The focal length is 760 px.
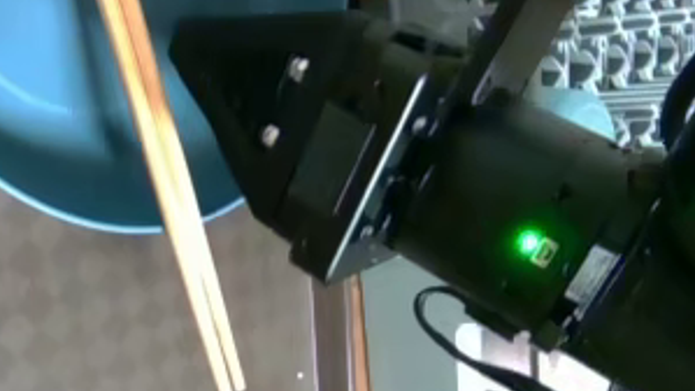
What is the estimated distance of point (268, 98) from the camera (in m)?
0.233

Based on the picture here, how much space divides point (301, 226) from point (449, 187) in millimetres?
41

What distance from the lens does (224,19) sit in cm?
24.5

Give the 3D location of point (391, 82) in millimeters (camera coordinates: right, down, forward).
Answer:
(10, -28, 196)

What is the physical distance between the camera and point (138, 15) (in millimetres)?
257

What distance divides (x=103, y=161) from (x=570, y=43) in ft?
1.321

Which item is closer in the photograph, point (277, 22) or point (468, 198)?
point (468, 198)

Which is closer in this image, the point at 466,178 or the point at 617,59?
the point at 466,178

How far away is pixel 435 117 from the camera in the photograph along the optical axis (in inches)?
8.29

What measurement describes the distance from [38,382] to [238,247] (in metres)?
0.114

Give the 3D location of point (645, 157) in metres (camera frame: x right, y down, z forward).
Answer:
(0.074, -0.009, 0.208)

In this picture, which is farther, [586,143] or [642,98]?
[642,98]

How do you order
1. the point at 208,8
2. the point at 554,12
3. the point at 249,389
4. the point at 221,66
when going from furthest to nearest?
1. the point at 249,389
2. the point at 208,8
3. the point at 221,66
4. the point at 554,12

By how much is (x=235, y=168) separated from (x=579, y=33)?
426 millimetres

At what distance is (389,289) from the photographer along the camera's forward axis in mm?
414

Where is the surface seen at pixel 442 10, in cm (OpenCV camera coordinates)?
(4.2, -8.5, 37.1)

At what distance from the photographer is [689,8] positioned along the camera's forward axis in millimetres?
725

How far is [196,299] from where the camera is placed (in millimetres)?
249

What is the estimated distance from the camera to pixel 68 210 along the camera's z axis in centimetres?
23.2

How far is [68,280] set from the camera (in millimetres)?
278

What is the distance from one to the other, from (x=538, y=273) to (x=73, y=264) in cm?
17.2

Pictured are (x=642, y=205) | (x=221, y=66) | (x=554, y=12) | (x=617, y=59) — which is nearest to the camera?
(x=642, y=205)

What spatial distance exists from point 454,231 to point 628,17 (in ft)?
1.610
